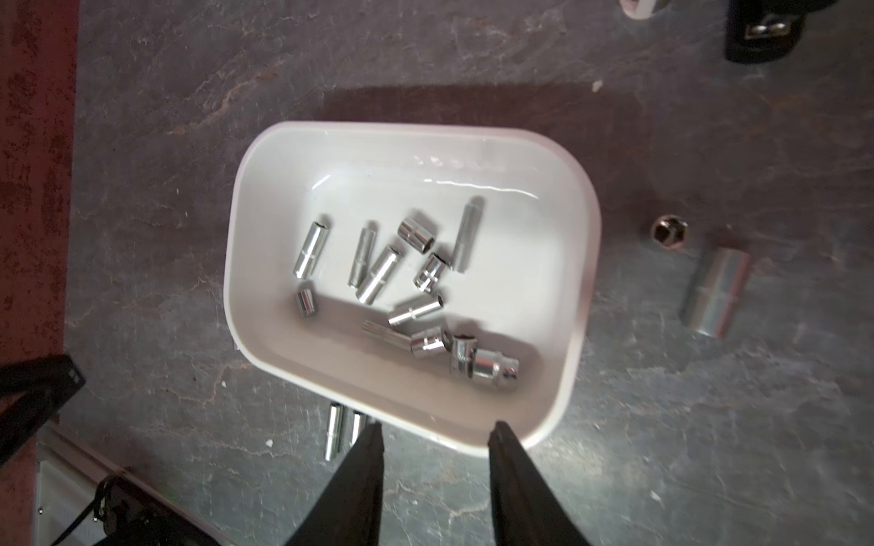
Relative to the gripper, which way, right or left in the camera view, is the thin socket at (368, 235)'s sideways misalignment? Left.
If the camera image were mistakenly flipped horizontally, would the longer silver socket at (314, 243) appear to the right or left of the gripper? Right.
